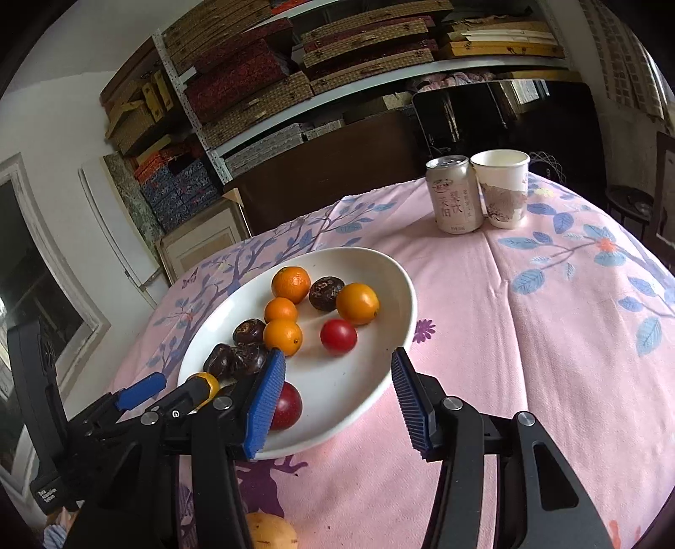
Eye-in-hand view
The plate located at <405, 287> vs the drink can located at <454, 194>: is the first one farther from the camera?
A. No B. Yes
A

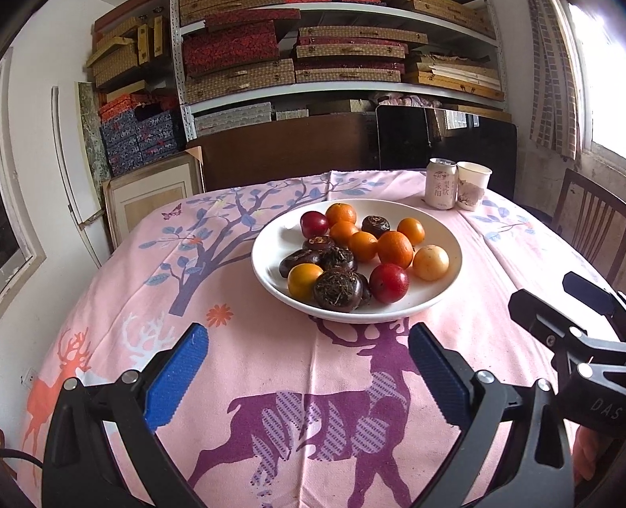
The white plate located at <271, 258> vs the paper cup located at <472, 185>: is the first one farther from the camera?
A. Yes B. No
B

